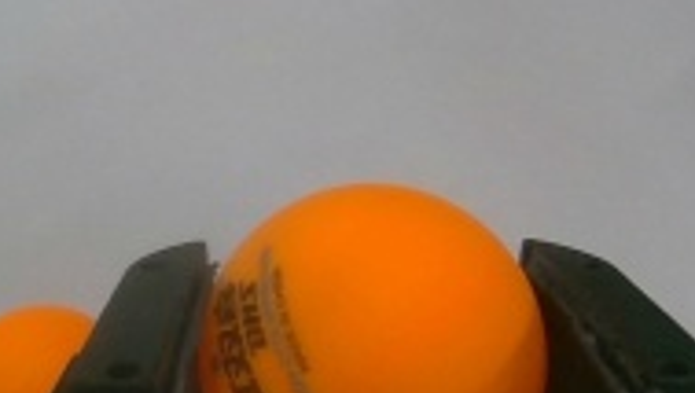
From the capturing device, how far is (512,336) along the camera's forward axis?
0.241 feet

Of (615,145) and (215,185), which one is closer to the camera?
(215,185)

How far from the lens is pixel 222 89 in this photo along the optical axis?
0.892 feet

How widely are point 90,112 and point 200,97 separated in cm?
3.7

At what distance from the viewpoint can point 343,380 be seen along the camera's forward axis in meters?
0.069

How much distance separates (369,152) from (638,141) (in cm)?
11.1

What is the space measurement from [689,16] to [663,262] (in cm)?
15.1

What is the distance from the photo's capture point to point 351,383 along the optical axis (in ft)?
0.225

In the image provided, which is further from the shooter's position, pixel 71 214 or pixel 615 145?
pixel 615 145

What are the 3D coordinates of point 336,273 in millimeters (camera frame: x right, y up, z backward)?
(-1, -7, -71)

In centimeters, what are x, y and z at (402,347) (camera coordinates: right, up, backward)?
(0.5, -1.3, -6.8)

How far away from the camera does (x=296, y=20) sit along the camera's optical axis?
12.01 inches

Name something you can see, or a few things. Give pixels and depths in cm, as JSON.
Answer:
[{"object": "ball", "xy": [373, 358], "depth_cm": 6.8}]

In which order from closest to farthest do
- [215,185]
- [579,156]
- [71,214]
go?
1. [71,214]
2. [215,185]
3. [579,156]

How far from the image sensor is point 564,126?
0.308 metres

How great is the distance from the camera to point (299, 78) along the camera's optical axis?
285 mm

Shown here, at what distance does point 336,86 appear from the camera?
0.945 feet

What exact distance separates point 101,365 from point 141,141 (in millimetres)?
184
